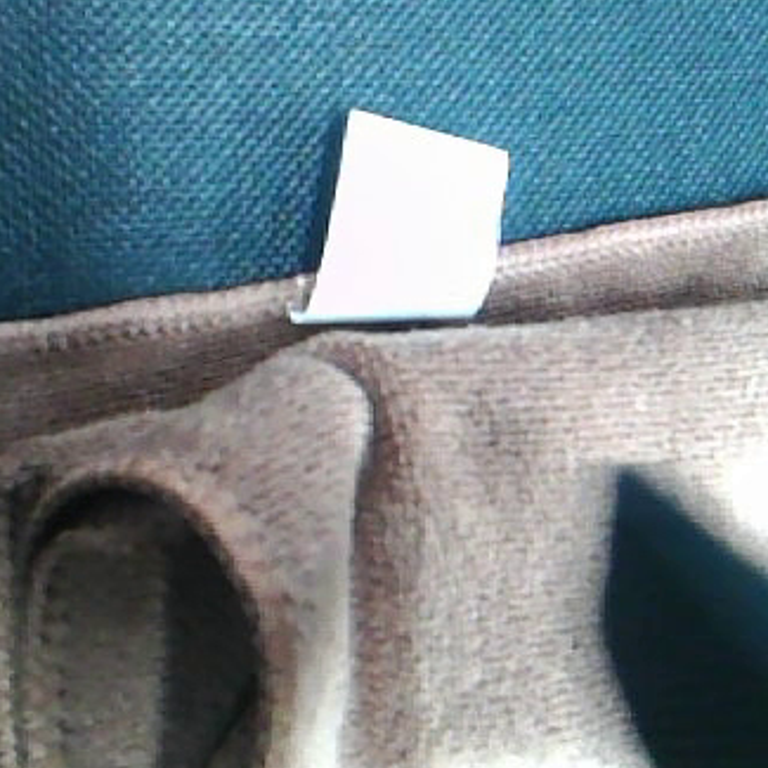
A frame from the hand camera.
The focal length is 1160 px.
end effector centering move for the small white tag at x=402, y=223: Right by 2.1 cm, up by 1.2 cm.
